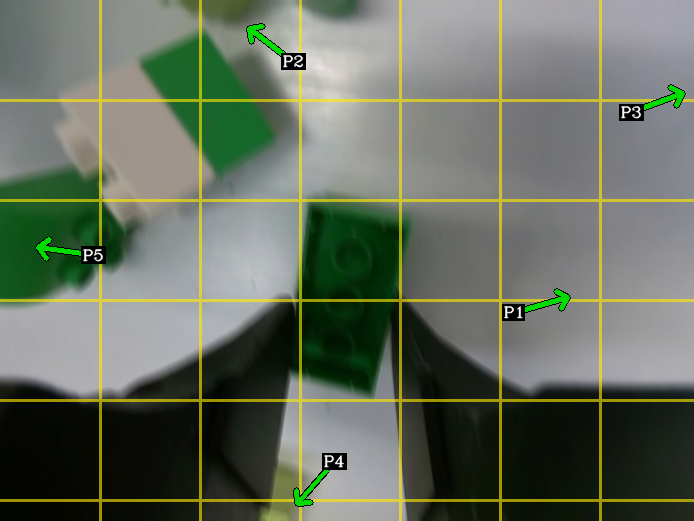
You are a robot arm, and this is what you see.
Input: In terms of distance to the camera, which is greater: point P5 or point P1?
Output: point P1
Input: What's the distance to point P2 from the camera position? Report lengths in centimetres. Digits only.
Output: 12.9
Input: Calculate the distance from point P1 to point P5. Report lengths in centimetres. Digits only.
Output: 16.3
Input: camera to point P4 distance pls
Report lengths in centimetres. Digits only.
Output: 19.2
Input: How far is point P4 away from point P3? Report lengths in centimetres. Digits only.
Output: 20.8
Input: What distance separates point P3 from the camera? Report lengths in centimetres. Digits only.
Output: 12.1
